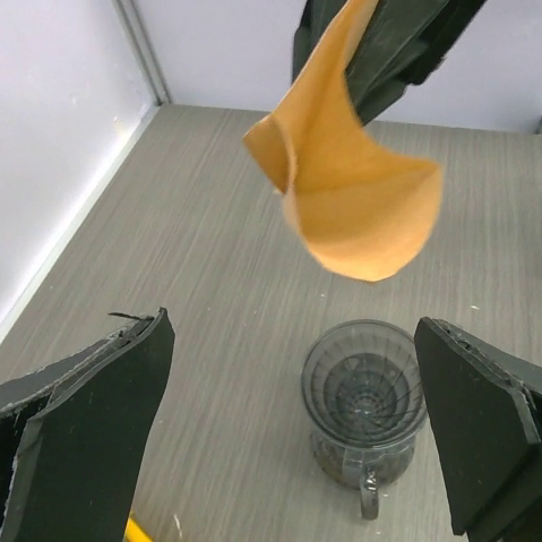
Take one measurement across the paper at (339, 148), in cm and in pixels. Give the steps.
Physical size ≈ 5.4 cm
Opposite edges: (307, 63), (388, 277)
Apparent size = √((388 − 307)² + (277 − 63)²) = 229 px
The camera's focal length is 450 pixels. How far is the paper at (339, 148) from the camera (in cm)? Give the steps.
Depth = focal length × physical size ÷ apparent size = 450 × 5.4 ÷ 229 = 10.6 cm
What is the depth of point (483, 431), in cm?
9.9
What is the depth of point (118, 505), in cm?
10.8
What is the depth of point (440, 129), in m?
0.760
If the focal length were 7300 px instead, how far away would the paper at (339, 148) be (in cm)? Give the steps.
Depth = focal length × physical size ÷ apparent size = 7300 × 5.4 ÷ 229 = 172.1 cm
